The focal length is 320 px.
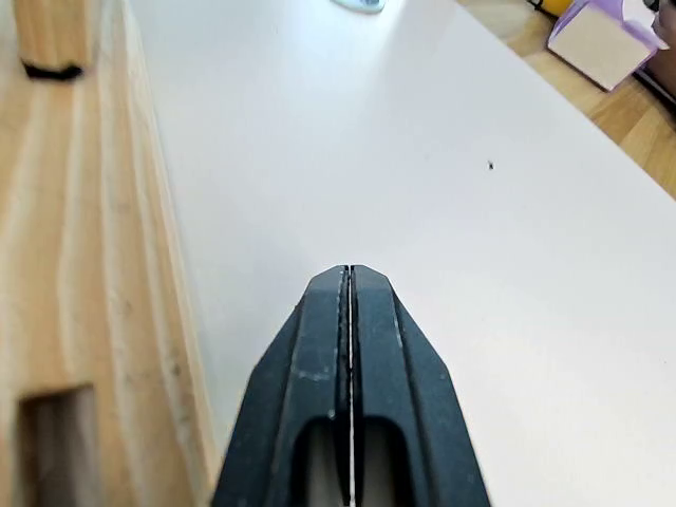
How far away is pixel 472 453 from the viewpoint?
0.055 m

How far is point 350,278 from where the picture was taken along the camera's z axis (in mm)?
85

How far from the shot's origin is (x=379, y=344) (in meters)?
0.063

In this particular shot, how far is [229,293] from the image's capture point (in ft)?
0.378

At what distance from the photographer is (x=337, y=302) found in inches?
2.91

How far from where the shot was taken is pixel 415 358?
62mm

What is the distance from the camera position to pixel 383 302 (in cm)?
7.3
